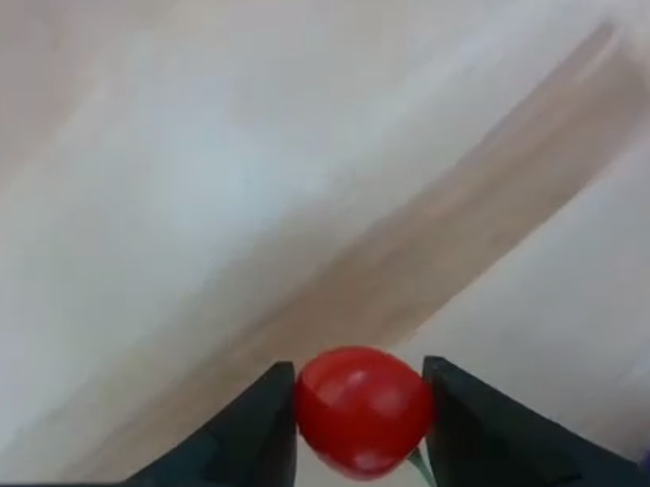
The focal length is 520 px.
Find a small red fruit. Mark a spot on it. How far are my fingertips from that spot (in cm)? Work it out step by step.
Where the fingertips would meet: at (358, 383), depth ≈ 11.0 cm
Small red fruit: at (363, 409), depth ≈ 8.9 cm
Forward = object depth - fingertip depth = 8.9 - 11.0 = -2.1 cm
Right of the fingertips ≈ -0.1 cm
Down from the fingertips ≈ 0.1 cm
Distance = √(forward² + right² + down²) = √((-2.1)² + (-0.1)² + 0.1²) = 2.1 cm
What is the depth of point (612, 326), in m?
0.14
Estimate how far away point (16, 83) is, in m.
0.12
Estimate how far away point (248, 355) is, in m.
0.13
